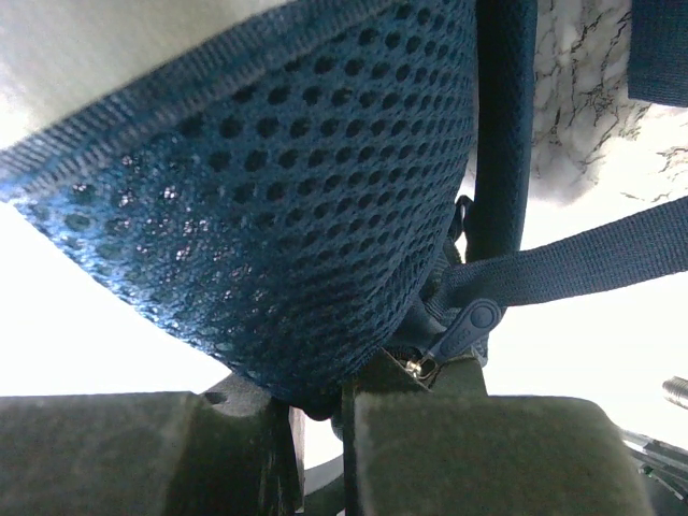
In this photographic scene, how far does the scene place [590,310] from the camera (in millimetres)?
356

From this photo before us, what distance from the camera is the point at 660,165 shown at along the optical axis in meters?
0.202

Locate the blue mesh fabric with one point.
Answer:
(312, 215)

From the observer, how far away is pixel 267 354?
7.6 cm

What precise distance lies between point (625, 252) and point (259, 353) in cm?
10.5

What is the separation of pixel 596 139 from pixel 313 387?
217 mm

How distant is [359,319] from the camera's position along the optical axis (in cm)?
8.4

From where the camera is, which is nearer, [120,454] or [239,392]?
[120,454]

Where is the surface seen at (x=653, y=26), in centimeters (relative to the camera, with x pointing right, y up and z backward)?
(11.7, 9.0, -15.9)

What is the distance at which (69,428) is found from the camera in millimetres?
33

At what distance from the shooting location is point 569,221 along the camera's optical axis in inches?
11.61

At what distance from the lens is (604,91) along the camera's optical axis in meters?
0.200

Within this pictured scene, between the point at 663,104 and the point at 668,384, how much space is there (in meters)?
0.224

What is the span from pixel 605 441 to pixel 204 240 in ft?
0.171

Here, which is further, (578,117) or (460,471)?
(578,117)

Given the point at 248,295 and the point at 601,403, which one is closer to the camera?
the point at 248,295

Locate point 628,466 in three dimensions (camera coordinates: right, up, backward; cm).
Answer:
(2.1, -1.5, -3.1)

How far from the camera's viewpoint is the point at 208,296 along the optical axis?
65mm
